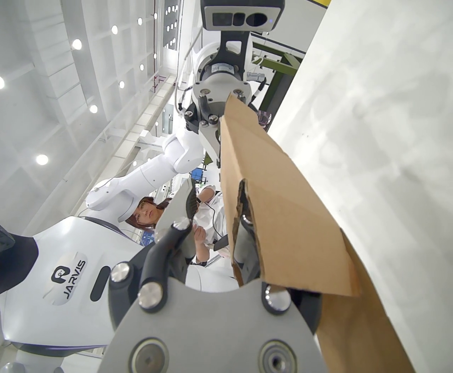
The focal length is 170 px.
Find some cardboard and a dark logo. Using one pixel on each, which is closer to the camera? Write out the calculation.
Cardboard: at (304, 250), depth: about 7.1 cm
Dark logo: at (60, 271), depth: about 29.9 cm
Depths: 7.1 < 29.9
Closer: cardboard
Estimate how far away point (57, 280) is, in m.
0.29
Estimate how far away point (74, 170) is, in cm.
400.0
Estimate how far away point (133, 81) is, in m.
5.28
